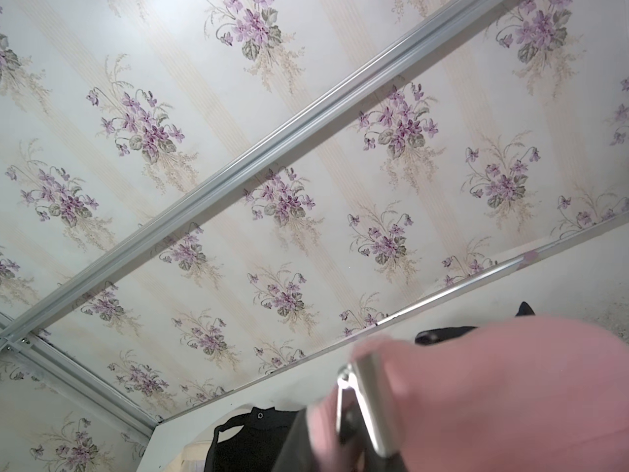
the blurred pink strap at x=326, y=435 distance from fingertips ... 1.5 centimetres
